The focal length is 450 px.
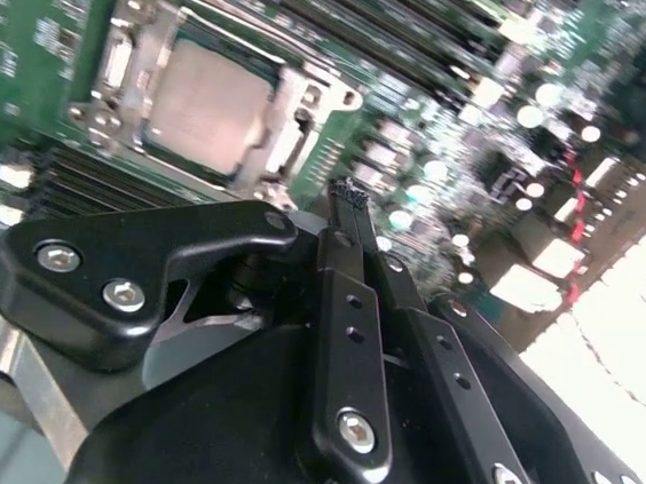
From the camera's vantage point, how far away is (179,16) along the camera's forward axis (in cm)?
15.6

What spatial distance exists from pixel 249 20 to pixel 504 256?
0.141 metres

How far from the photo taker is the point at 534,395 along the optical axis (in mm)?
97

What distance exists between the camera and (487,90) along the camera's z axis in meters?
0.162

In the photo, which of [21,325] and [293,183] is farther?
[293,183]

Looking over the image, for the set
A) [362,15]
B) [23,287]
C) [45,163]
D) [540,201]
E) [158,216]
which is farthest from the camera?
[540,201]

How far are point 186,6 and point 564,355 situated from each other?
19.5cm

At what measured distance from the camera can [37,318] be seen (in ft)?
0.217

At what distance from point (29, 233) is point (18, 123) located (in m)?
0.145

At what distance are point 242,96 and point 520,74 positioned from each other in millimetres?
107

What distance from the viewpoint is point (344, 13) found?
160mm

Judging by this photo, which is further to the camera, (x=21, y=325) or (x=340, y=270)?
(x=340, y=270)

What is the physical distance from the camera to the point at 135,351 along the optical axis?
0.070 metres

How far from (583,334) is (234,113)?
0.520 feet

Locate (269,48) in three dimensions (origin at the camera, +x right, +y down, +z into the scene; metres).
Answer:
(-0.020, -0.072, 0.166)

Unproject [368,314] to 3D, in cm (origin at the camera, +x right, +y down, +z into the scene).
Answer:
(0.9, 1.5, 9.2)

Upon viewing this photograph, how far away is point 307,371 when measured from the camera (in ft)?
0.245

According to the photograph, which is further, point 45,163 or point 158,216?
point 45,163

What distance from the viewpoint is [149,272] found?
0.253 ft

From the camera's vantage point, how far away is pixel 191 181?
0.195 meters

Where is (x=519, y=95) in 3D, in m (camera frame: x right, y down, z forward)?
(0.077, -0.057, 0.178)

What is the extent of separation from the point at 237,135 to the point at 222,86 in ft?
0.064

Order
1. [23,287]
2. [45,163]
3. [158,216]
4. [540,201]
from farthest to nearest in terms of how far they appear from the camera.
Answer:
1. [540,201]
2. [45,163]
3. [158,216]
4. [23,287]
